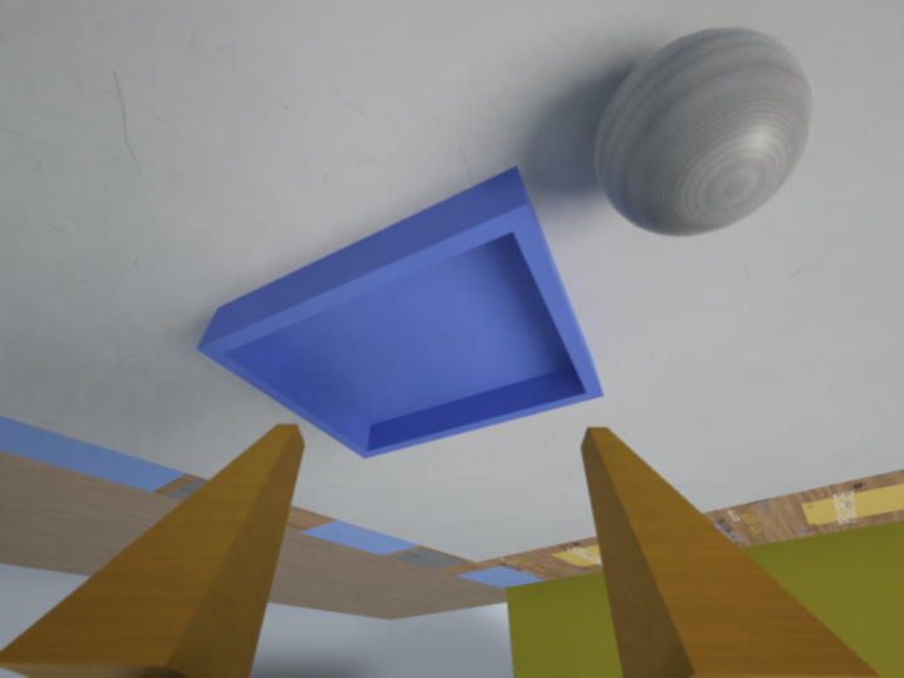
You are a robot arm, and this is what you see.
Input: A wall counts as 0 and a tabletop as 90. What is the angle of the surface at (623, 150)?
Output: 25°
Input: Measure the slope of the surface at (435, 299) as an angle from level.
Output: 0°
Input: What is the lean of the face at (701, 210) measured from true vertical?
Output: 69°
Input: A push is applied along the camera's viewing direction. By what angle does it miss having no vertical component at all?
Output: 41°
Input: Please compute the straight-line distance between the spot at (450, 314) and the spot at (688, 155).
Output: 9.5 centimeters
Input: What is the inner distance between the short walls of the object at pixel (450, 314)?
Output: 11.3 centimeters
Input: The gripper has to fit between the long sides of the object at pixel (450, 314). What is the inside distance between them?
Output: 9.0 centimeters
